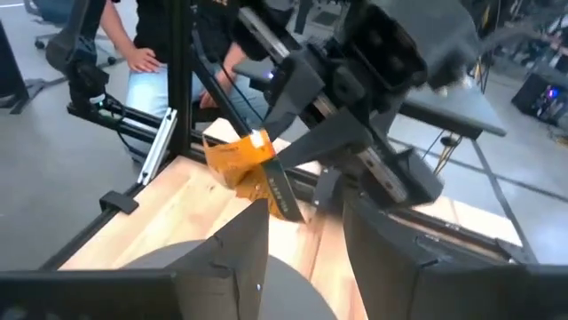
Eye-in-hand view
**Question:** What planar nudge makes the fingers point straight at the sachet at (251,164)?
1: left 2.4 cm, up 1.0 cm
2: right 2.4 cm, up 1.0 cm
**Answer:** 1

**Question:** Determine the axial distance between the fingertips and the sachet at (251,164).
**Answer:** 2.2 cm

